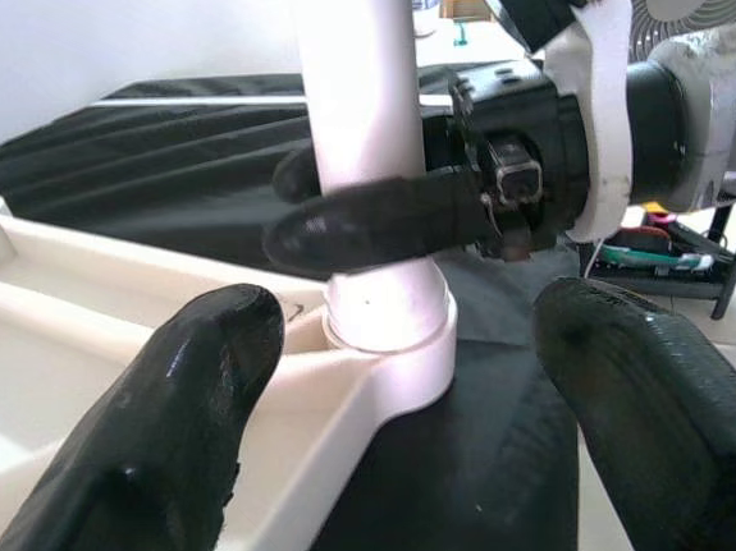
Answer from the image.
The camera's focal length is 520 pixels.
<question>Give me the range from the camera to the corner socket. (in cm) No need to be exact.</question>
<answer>23 cm.</answer>
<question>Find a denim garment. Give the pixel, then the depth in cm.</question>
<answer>Not in frame.</answer>
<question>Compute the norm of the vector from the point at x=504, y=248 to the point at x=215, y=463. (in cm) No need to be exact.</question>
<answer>12 cm.</answer>
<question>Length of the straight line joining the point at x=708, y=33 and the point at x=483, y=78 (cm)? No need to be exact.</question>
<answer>6 cm.</answer>
